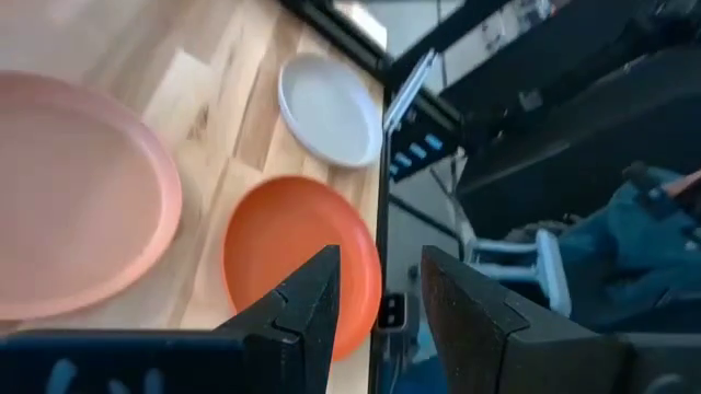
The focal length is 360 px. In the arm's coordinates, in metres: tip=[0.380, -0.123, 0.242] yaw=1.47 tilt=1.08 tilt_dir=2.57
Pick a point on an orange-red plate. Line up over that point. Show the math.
Orange-red plate: at (292, 218)
Where the gripper would land: (154, 356)
Error right in the image: about 0.105 m
Error up in the image: about 0.158 m
Image right, in the arm's axes = (cos(yaw), sin(yaw)) = (cos(1.47), sin(1.47)) = (0.101, 0.995)
Image up, in the arm's axes = (-sin(yaw), cos(yaw)) = (-0.995, 0.101)
Move = error right * image right + error up * image up = 0.105 * (0.101, 0.995) + 0.158 * (-0.995, 0.101) = (-0.147, 0.120) m
Target = tip + move = (0.380, -0.123) + (-0.147, 0.120) = (0.233, -0.003) m
Length of the move = sqrt((-0.147)^2 + 0.120^2) = 0.190 m
Already lined up (within 0.02 m)? 0.190 >= 0.02, so no
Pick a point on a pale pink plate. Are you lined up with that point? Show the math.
Pale pink plate: at (91, 195)
Where the gripper would land: (154, 356)
Error right in the image: about -0.082 m
Error up in the image: about 0.114 m
Image right, in the arm's axes = (cos(yaw), sin(yaw)) = (cos(1.47), sin(1.47)) = (0.101, 0.995)
Image up, in the arm's axes = (-sin(yaw), cos(yaw)) = (-0.995, 0.101)
Move = error right * image right + error up * image up = -0.082 * (0.101, 0.995) + 0.114 * (-0.995, 0.101) = (-0.122, -0.070) m
Target = tip + move = (0.380, -0.123) + (-0.122, -0.070) = (0.258, -0.193) m
Length of the move = sqrt((-0.122)^2 + (-0.070)^2) = 0.141 m
Lined up (within 0.02 m)? 0.141 >= 0.02, so no
